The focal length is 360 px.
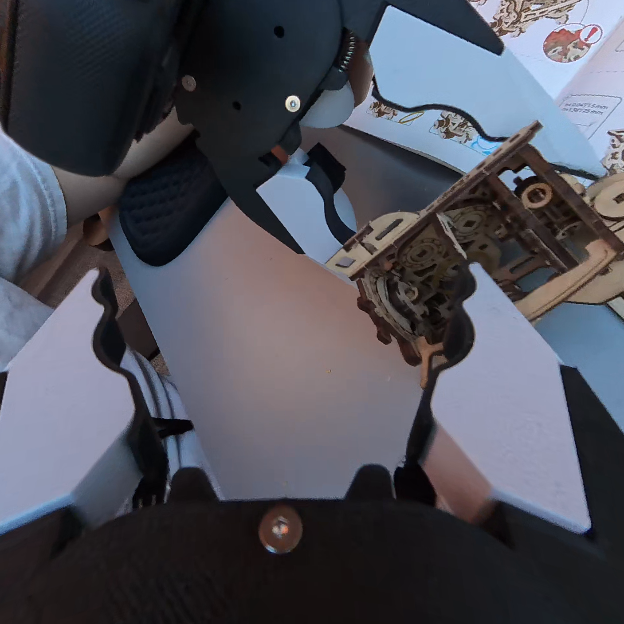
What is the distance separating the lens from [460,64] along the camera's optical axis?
11.5 centimetres

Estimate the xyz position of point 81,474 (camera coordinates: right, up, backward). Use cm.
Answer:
(-3.9, -2.7, -6.0)

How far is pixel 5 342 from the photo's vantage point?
0.26 metres

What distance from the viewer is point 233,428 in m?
0.26

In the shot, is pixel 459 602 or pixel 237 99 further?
pixel 237 99

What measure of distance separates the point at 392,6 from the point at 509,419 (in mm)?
124

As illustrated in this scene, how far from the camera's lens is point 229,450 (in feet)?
0.83

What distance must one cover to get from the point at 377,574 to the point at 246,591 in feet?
0.06

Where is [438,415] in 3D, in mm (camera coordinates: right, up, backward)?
(24, -20, -74)

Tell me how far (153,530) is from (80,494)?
1.7cm

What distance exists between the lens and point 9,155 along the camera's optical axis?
0.917 ft

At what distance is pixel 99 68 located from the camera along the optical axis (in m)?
0.06

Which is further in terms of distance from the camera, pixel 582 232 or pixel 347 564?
pixel 582 232

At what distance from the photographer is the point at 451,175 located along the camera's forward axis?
214mm

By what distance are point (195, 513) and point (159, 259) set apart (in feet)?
1.01

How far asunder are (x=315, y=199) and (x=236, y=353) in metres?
0.15

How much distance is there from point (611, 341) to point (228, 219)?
10.27 inches

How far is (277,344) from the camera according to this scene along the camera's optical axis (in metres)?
0.25

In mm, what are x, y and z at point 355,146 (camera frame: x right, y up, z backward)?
(30, 122, -252)

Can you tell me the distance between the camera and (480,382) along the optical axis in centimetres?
8.1
